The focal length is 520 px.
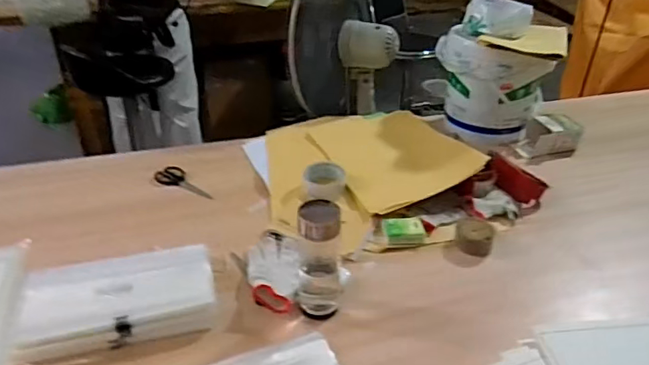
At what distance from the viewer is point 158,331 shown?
0.789 meters

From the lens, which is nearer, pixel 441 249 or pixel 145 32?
pixel 441 249

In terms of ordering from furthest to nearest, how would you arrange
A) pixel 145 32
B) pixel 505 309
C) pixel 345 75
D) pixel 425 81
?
pixel 425 81, pixel 145 32, pixel 345 75, pixel 505 309

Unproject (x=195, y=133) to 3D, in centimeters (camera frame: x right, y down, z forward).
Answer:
(-59.1, -22.5, 239.0)

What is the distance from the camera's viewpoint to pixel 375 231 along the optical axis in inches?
39.75

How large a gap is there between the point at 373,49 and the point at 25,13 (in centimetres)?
172.6

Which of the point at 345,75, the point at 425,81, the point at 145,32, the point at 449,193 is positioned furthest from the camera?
the point at 425,81

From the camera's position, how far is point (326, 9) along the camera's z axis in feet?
4.894

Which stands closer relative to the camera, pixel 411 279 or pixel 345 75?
pixel 411 279

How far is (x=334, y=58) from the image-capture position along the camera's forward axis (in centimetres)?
144.2

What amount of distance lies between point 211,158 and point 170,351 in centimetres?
57.4

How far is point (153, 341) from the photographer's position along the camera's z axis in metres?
0.780

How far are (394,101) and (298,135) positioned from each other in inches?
62.17

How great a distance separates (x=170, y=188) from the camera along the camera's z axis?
114.4 cm

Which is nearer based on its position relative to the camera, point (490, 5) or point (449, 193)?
point (449, 193)

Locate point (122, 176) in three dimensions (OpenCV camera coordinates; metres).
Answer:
(-0.447, -0.013, 1.160)

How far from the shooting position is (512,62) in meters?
1.223

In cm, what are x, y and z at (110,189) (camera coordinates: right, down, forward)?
(-45.5, 1.5, 111.2)

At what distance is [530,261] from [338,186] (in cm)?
39.8

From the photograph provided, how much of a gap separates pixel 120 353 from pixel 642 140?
4.668 feet

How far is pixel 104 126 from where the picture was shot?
2.510 metres

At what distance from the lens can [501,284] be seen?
0.929m

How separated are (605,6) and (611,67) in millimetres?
237
